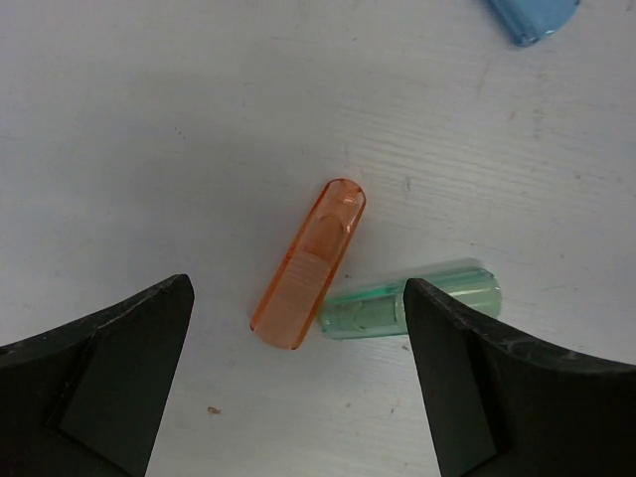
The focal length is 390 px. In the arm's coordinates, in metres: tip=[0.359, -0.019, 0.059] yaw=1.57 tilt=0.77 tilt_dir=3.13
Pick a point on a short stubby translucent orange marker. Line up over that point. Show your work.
Short stubby translucent orange marker: pixel (310, 263)
Going straight down, the gripper lands at: (299, 271)
Offset right in the image ~ 0.005 m
Offset up in the image ~ 0.003 m
Image right, in the arm's axes = (cos(yaw), sin(yaw)) = (cos(1.57), sin(1.57)) = (0.001, 1.000)
Image up, in the arm's axes = (-sin(yaw), cos(yaw)) = (-1.000, 0.001)
Move = offset right * image right + offset up * image up = 0.005 * (0.001, 1.000) + 0.003 * (-1.000, 0.001) = (-0.003, 0.005) m
Goal = tip + move = (0.359, -0.019) + (-0.003, 0.005) = (0.356, -0.014) m
Distance to move = sqrt((-0.003)**2 + 0.005**2) = 0.006 m
Lined up before the move (within 0.02 m)? 0.006 < 0.02, so yes
